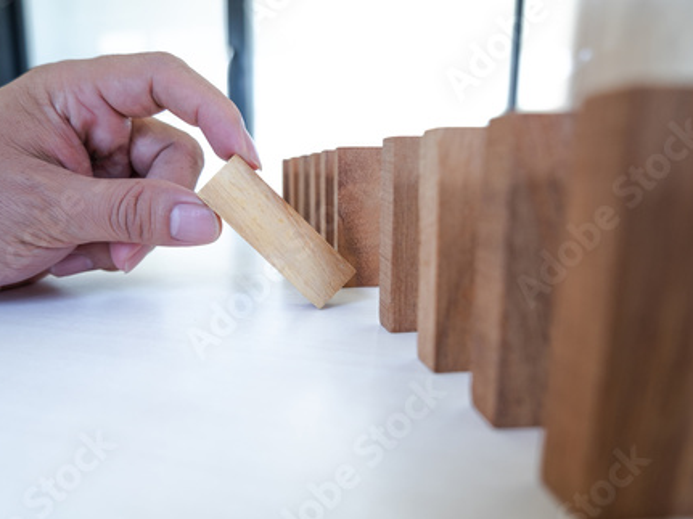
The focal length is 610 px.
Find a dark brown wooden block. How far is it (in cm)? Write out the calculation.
Pixel: (516, 262)
Opposite edges: (504, 426), (529, 114)
Size in the image = √((529 - 504)² + (426 - 114)²) = 313 px
Real size ≈ 7.4 cm
Distance = focal length · real size / size in the image = 610 · 7.4 / 313 = 14.4 cm
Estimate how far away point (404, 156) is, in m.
0.210
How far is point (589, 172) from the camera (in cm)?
11.8
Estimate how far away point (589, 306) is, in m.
0.119
